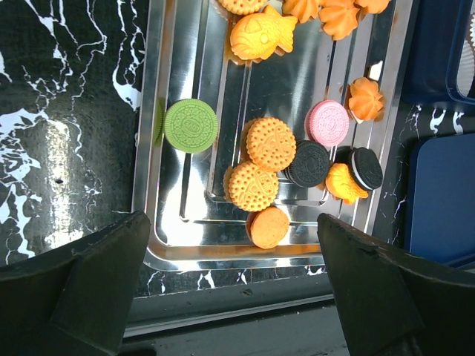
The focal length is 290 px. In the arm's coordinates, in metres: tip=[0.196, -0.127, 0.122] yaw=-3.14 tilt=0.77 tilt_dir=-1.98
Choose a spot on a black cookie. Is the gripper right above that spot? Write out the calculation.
Black cookie: at (365, 167)
Going straight down, the gripper lands at: (189, 181)
Gap right in the image: about 0.172 m
Gap up in the image: about 0.010 m
Image right, in the arm's axes = (cos(yaw), sin(yaw)) = (cos(-3.14), sin(-3.14)) = (-1.000, -0.002)
Image up, in the arm's axes = (-sin(yaw), cos(yaw)) = (0.002, -1.000)
Move = gap right * image right + gap up * image up = 0.172 * (-1.000, -0.002) + 0.010 * (0.002, -1.000) = (-0.172, -0.010) m
Target = tip + move = (0.196, -0.127) + (-0.172, -0.010) = (0.024, -0.137) m
Distance to move = sqrt((-0.172)^2 + (-0.010)^2) = 0.172 m
Lined up (within 0.02 m)? 0.172 >= 0.02, so no
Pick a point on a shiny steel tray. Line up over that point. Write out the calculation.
Shiny steel tray: at (198, 230)
Going straight down, the gripper lands at: (189, 181)
Gap right in the image: about 0.008 m
Gap up in the image: about -0.046 m
Image right, in the arm's axes = (cos(yaw), sin(yaw)) = (cos(-3.14), sin(-3.14)) = (-1.000, -0.002)
Image up, in the arm's axes = (-sin(yaw), cos(yaw)) = (0.002, -1.000)
Move = gap right * image right + gap up * image up = 0.008 * (-1.000, -0.002) + (-0.046) * (0.002, -1.000) = (-0.008, 0.046) m
Target = tip + move = (0.196, -0.127) + (-0.008, 0.046) = (0.188, -0.081) m
Distance to move = sqrt((-0.008)^2 + 0.046^2) = 0.047 m
Already lined up (within 0.02 m)? 0.047 >= 0.02, so no
